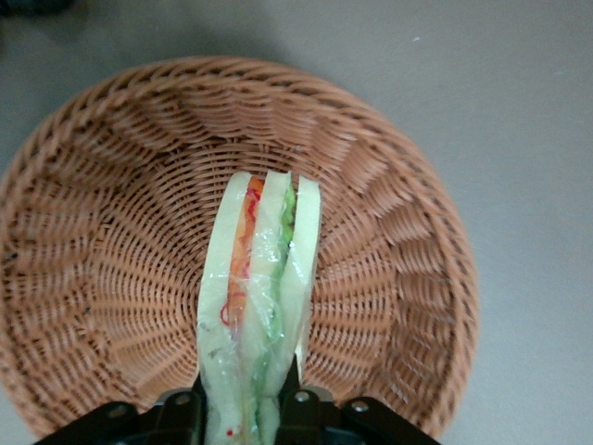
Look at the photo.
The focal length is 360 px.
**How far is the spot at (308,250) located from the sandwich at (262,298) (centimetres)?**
Just about 2.9 centimetres.

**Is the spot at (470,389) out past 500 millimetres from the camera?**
no

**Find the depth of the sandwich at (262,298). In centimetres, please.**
The depth is 14.4 centimetres.

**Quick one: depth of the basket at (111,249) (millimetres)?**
I'd say 246 millimetres.

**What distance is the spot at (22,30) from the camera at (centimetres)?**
I'd estimate 23.5 centimetres.

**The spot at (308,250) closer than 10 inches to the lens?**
yes

